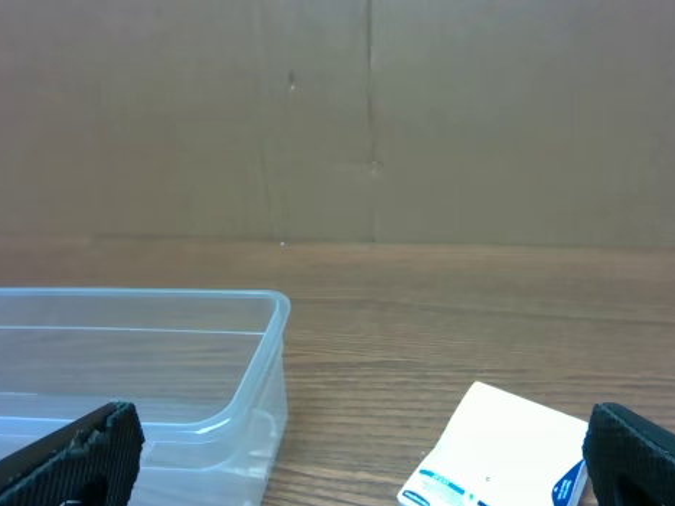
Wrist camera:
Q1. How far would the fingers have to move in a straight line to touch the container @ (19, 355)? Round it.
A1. 41cm

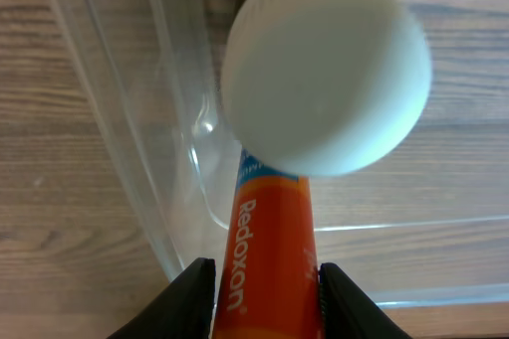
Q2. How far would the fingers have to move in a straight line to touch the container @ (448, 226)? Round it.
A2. 20cm

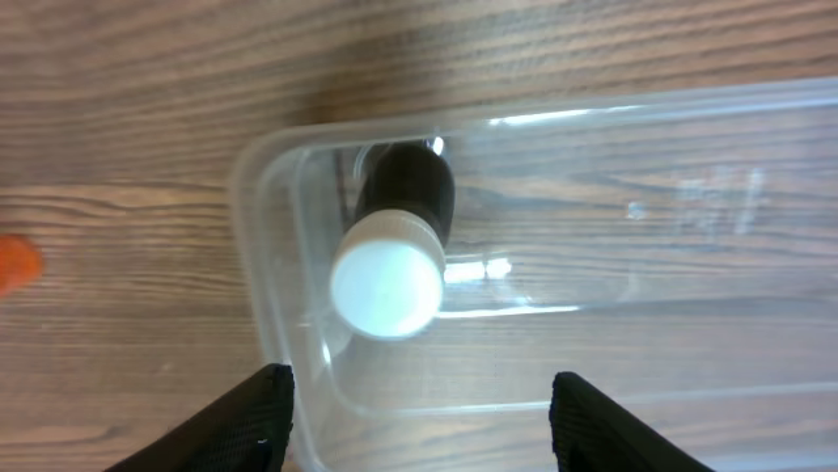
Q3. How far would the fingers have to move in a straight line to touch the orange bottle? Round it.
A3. 24cm

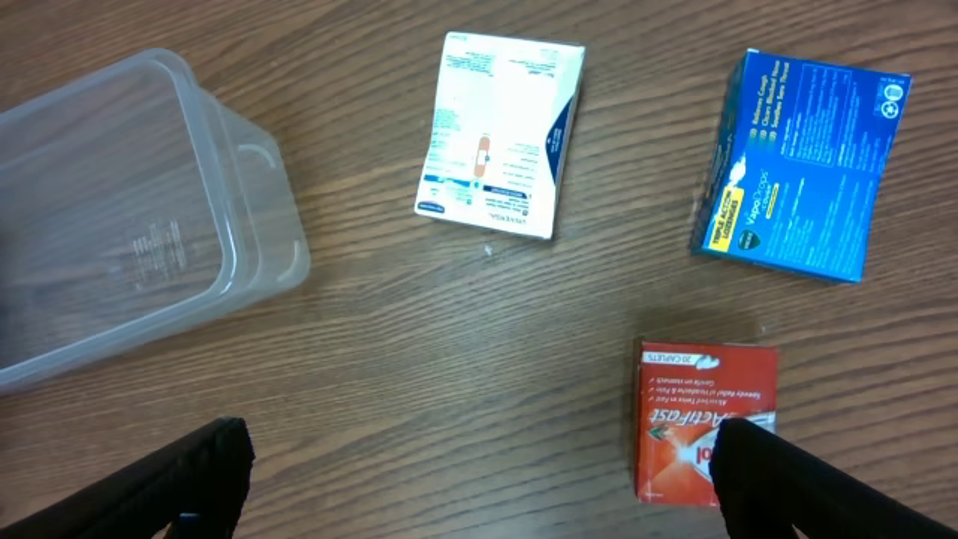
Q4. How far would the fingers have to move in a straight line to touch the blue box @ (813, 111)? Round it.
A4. 27cm

